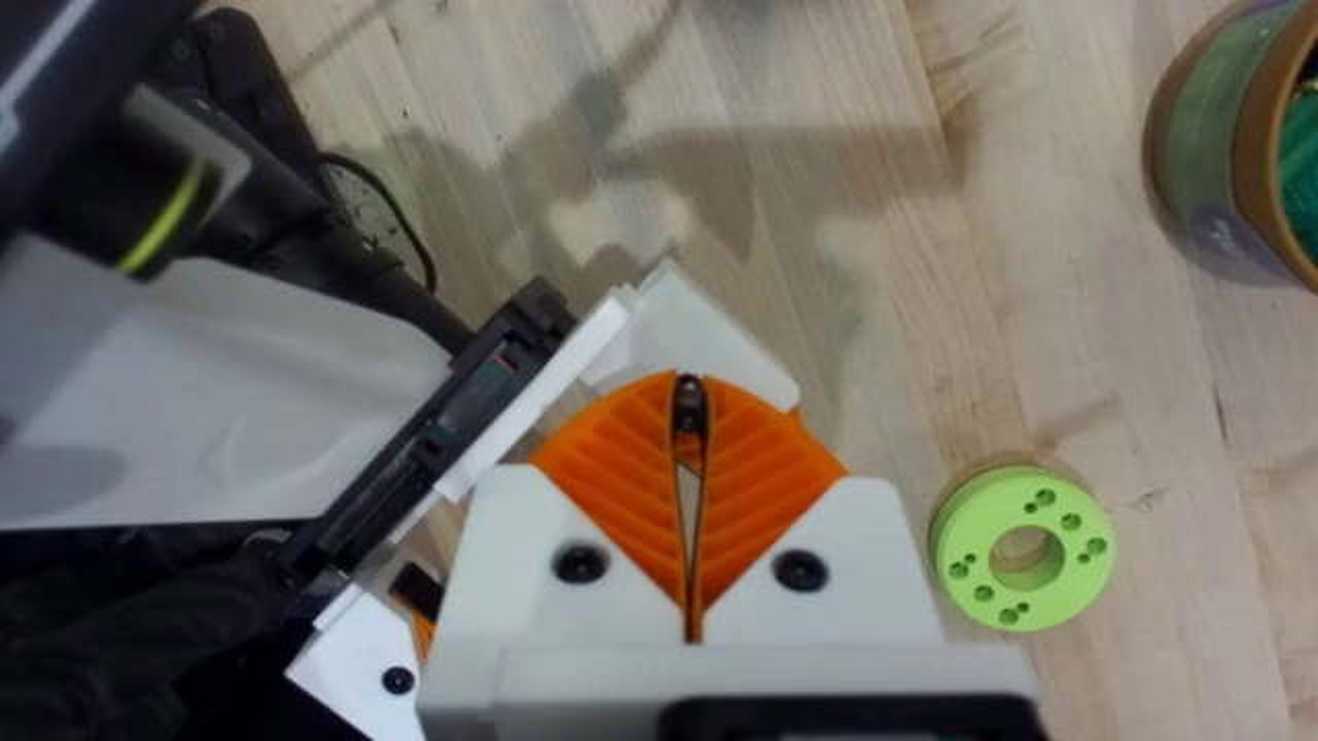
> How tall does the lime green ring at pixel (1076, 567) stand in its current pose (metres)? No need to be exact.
0.02 m
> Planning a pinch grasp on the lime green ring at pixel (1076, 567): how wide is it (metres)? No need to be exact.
0.09 m
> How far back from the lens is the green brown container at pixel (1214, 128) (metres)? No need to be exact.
0.29 m
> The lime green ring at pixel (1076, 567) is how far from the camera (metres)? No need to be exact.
0.39 m
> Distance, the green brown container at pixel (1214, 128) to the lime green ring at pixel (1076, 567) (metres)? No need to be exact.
0.22 m
